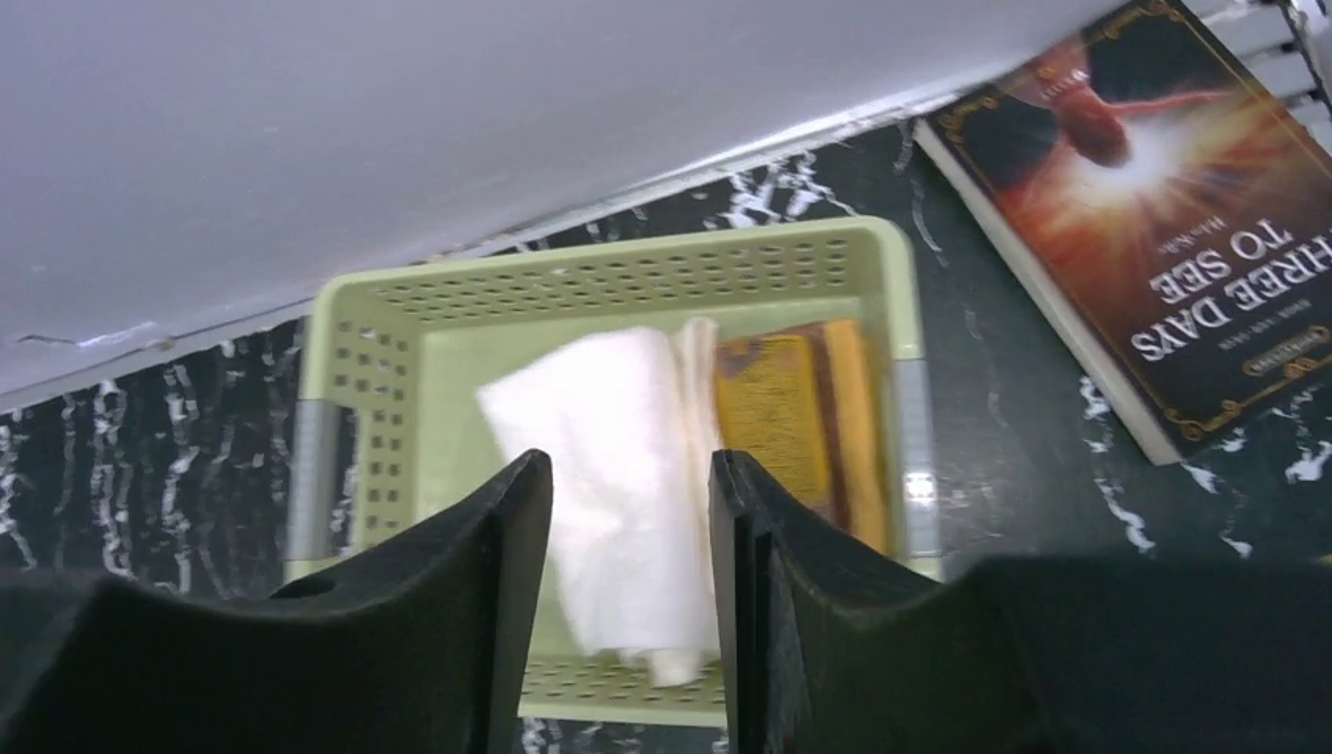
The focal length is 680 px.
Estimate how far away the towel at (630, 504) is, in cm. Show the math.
True size ≈ 16.6 cm
Edge pixels: (566, 346), (700, 675)
Size in pixels = √((700 - 566)² + (675 - 346)²) = 355 px
Distance from the camera = focal length × true size / size in pixels = 680 × 16.6 / 355 = 31.8 cm
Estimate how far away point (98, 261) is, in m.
0.394
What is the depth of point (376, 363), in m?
0.389
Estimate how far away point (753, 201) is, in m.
0.396
